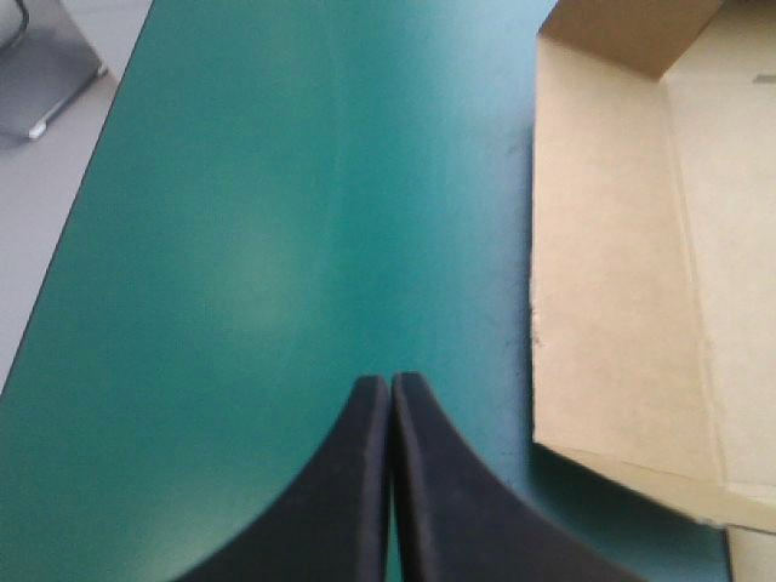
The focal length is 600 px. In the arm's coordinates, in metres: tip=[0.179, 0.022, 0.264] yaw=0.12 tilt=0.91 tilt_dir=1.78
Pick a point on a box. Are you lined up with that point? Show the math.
Box: pixel (652, 272)
Where the gripper would land, going straight down: (439, 536)
Offset right in the image ≈ 0.129 m
Offset up in the image ≈ 0.133 m
Image right, in the arm's axes = (cos(yaw), sin(yaw)) = (cos(0.12), sin(0.12)) = (0.993, 0.120)
Image up, in the arm's axes = (-sin(yaw), cos(yaw)) = (-0.120, 0.993)
Move = offset right · image right + offset up · image up = 0.129 · (0.993, 0.120) + 0.133 · (-0.120, 0.993) = (0.112, 0.148) m
Target = tip + move = (0.179, 0.022) + (0.112, 0.148) = (0.291, 0.170) m
Distance to move = √(0.112² + 0.148²) = 0.186 m
Lined up (within 0.02 m)? 0.186 ≥ 0.02, so no
